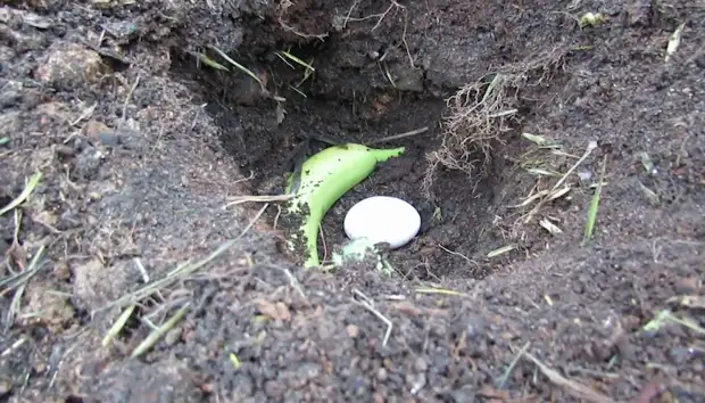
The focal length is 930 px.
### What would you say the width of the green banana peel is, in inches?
1.5

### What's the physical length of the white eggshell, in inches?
2.2

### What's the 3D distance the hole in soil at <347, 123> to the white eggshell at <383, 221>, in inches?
4.9

